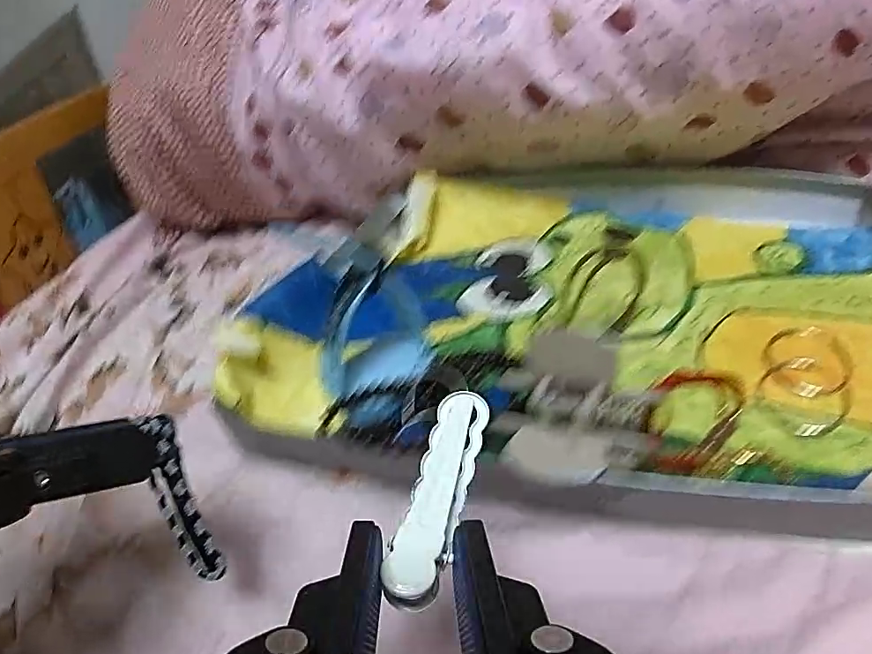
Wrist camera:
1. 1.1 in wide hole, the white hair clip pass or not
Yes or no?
Yes.
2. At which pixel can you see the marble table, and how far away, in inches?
No marble table in view.
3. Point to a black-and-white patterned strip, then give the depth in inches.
x=182, y=491, 6 in
